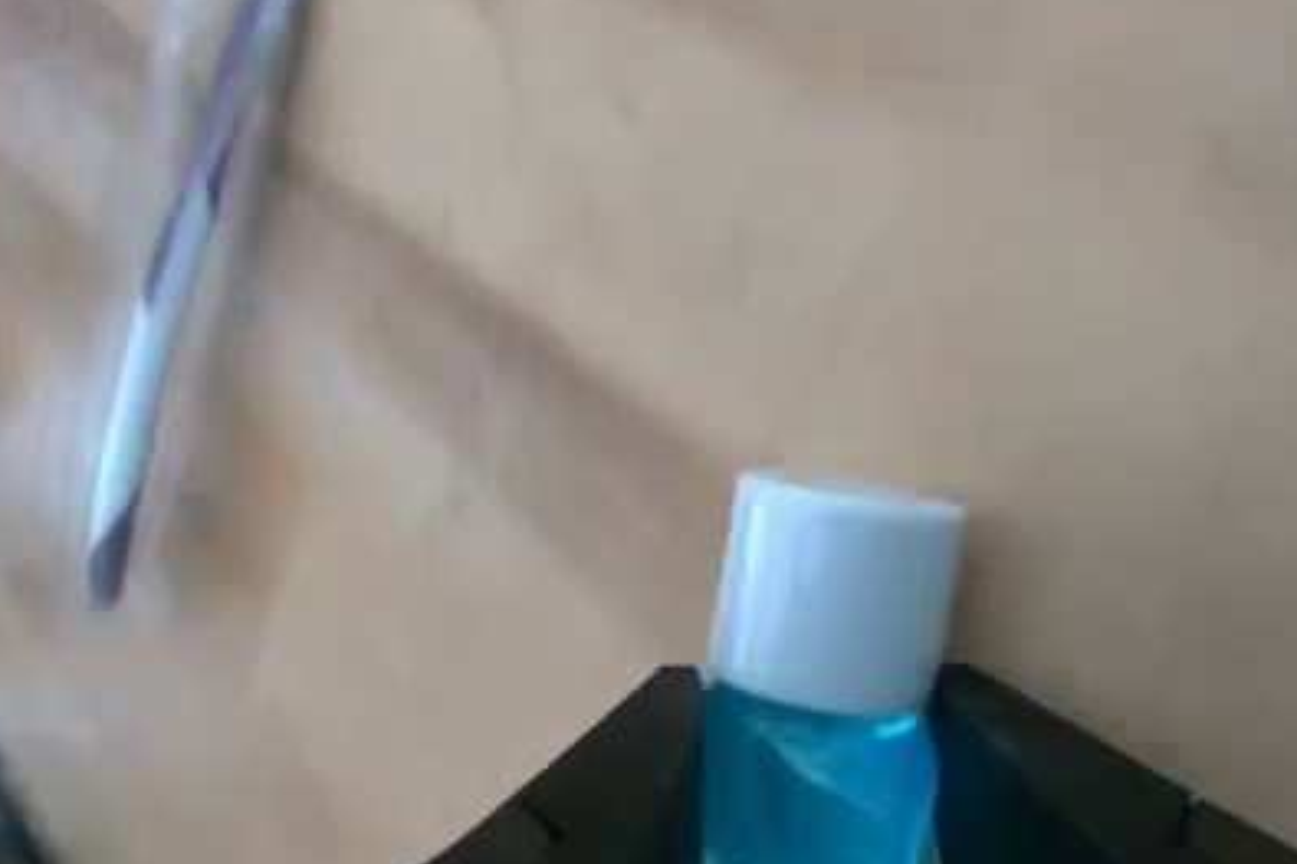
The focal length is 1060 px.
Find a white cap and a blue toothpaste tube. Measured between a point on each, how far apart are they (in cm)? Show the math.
White cap: at (838, 583), depth ≈ 10.1 cm
Blue toothpaste tube: at (812, 819), depth ≈ 10.0 cm
Difference in the image plane ≈ 2.2 cm
Depth difference = 10.1 − 10.0 = 0.1 cm
Distance = √(difference in the image plane² + depth difference²) = √(2.2² + 0.1²) = 2.2 cm
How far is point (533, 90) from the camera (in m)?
0.149
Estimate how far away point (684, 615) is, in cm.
13.6
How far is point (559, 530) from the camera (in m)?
0.149
